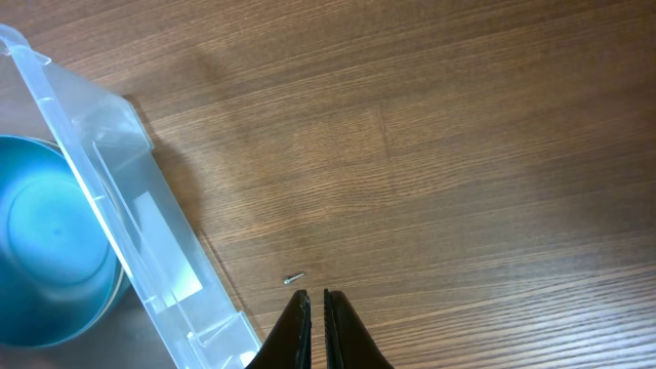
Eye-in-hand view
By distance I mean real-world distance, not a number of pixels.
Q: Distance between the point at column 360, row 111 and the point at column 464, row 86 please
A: I'd say 0.107 metres.
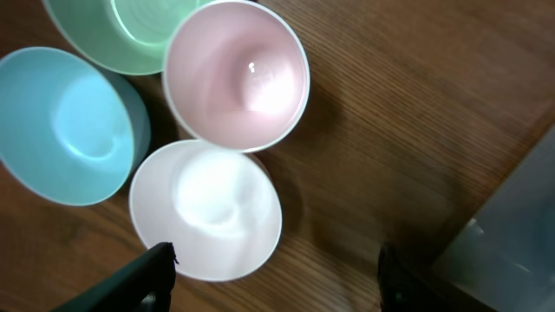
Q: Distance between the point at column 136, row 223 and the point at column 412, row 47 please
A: I'd say 0.251 metres.
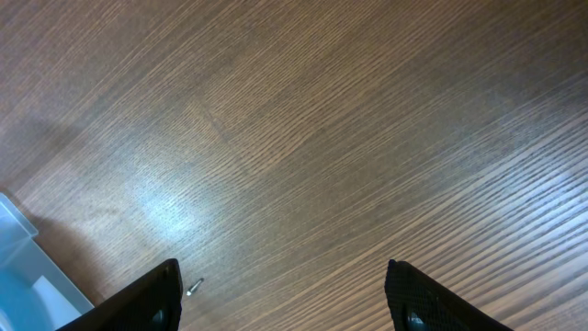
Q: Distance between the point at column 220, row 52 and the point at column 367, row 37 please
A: I'd say 0.133 metres.
